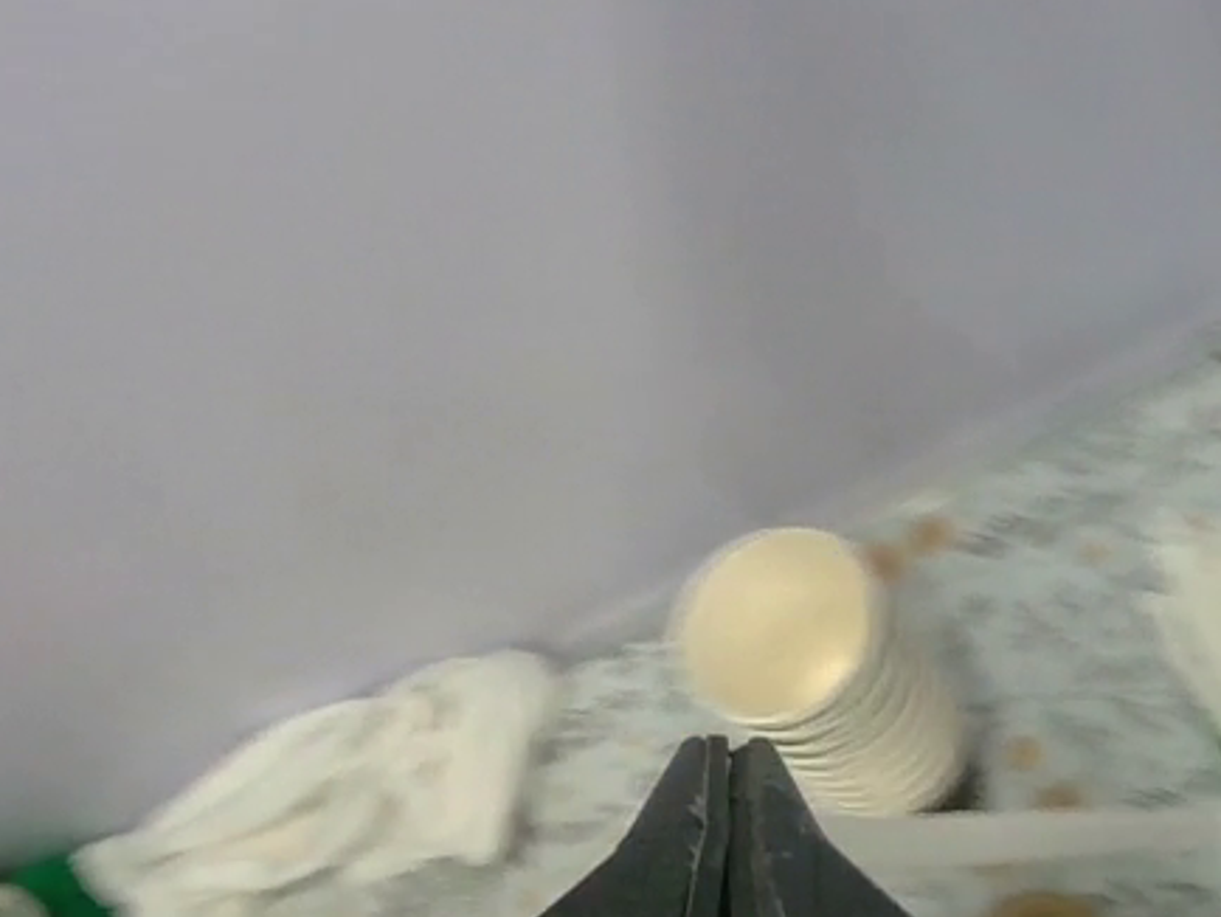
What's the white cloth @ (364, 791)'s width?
about 4.7 inches
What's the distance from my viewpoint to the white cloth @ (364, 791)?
about 31.7 inches
